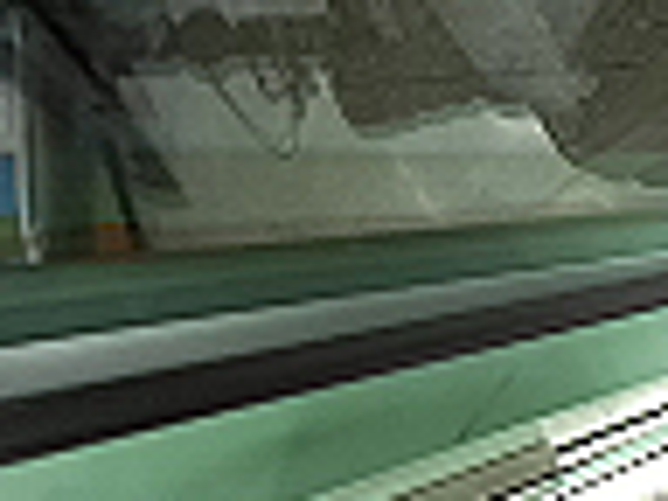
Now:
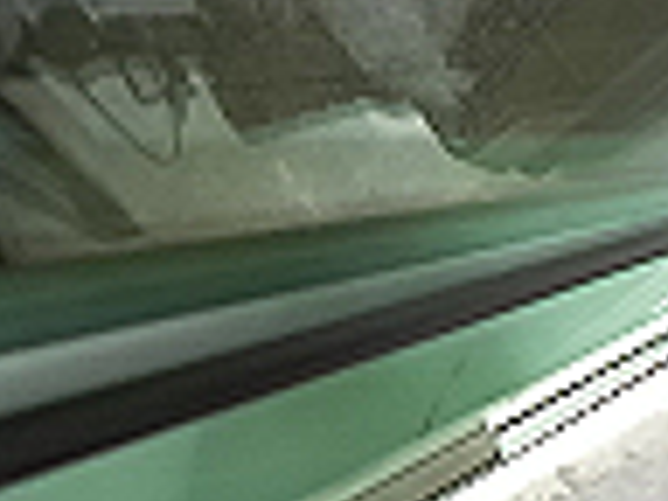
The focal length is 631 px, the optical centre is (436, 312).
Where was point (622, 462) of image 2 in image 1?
out of view
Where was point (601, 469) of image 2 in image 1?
out of view
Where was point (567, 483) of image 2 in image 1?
out of view
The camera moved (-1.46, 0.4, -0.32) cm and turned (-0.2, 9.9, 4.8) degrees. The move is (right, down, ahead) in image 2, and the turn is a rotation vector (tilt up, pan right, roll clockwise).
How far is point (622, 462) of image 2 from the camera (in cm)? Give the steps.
In image 1: out of view, so can't triangulate
Estimated depth ≈ 127.0 cm
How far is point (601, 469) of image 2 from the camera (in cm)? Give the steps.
In image 1: out of view, so can't triangulate
Estimated depth ≈ 130.8 cm
